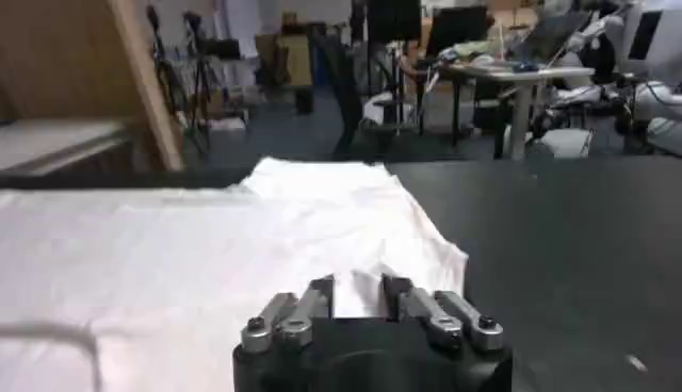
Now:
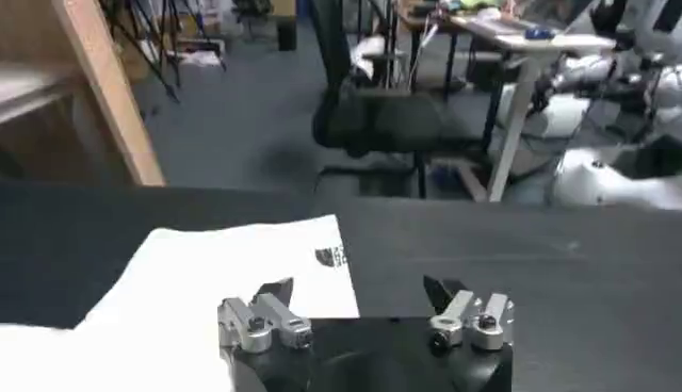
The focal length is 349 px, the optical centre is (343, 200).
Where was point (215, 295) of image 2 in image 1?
[269, 210]
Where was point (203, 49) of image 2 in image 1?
[229, 116]
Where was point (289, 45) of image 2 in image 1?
[307, 109]
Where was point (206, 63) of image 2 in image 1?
[232, 128]
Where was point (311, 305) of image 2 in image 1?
[337, 210]
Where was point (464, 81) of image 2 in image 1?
[471, 127]
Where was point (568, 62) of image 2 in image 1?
[560, 93]
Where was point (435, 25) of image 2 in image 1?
[436, 73]
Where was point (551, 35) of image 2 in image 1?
[536, 68]
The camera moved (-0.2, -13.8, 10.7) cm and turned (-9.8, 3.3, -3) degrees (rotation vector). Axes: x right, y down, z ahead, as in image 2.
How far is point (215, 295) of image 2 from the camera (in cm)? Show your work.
Match in image 1: (269, 210)
Lens distortion: small
Corrected for the turn = (269, 210) rotated by (9.8, -3.3, 3) degrees = (248, 145)
Parallax in y = 145 - 295 = -150 px
Pixels from centre = 145 - 200 = -55 px
Depth = (focal length · move down - pixels from centre · move ahead) / parallax = (349 · (-13.8) - (-55) · 10.7) / (-150) = (-4816.2 - (-588.5)) / (-150) = -4227.7 / (-150) = 28.2 cm
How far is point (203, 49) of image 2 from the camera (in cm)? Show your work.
Match in image 1: (229, 116)
Lens distortion: small
Corrected for the turn = (229, 116) rotated by (9.8, -3.3, 3) degrees = (205, 40)
Parallax in y = 40 - 49 = -9 px, too small to triangulate
Depth by eye ≈ 439.6 cm
